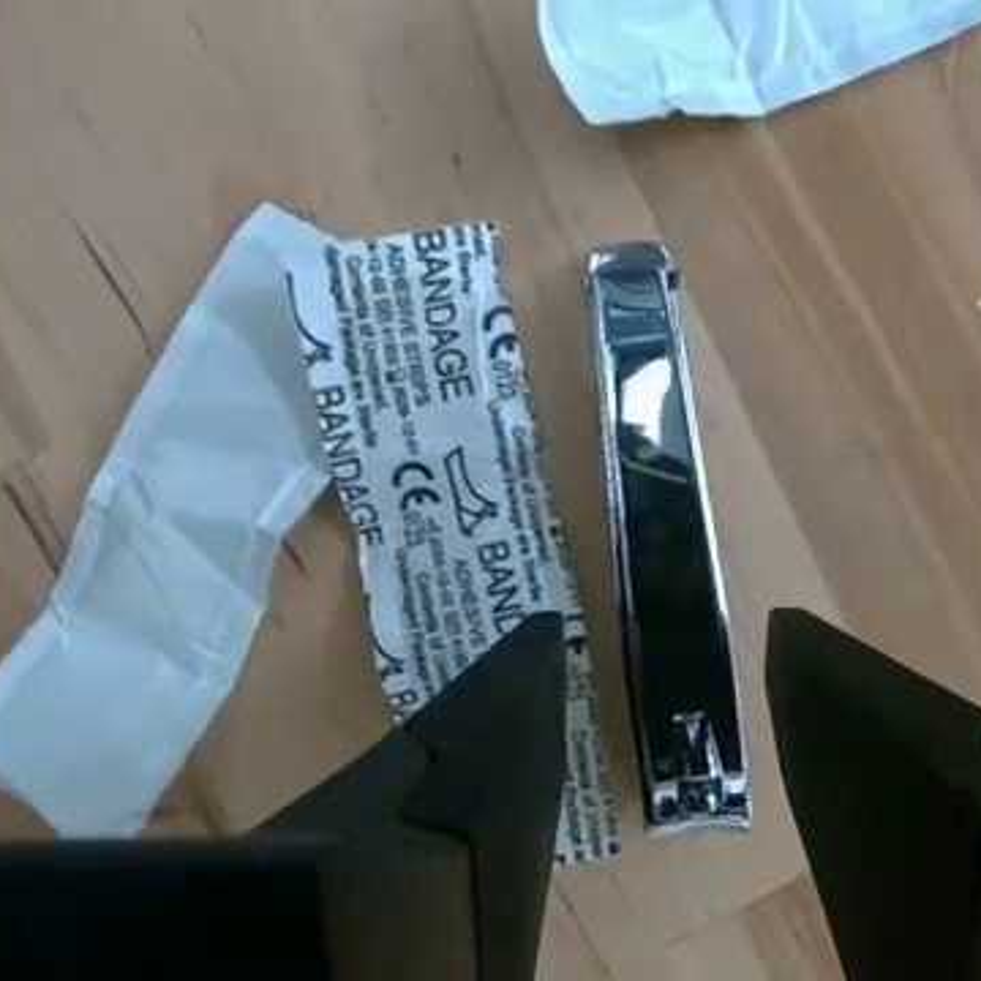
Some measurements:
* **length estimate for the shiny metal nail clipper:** 79 mm
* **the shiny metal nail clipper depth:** 118 mm
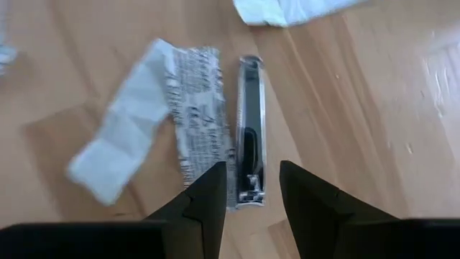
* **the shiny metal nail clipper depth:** 122 mm
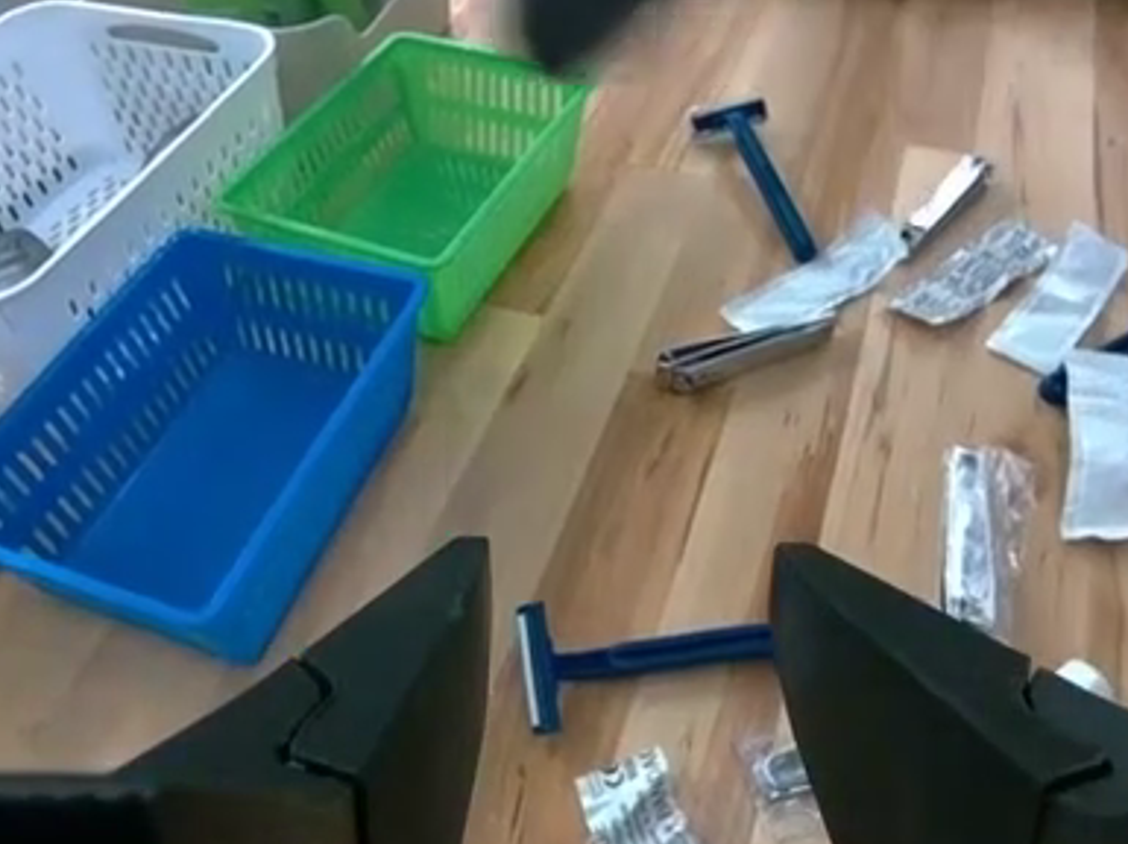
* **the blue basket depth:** 362 mm
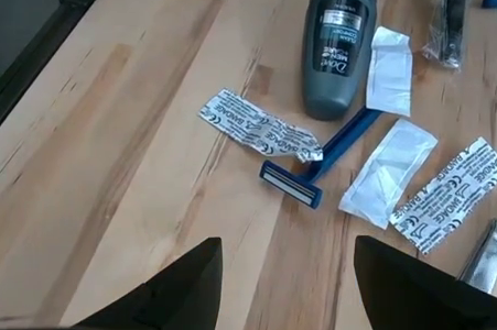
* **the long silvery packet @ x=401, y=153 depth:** 221 mm
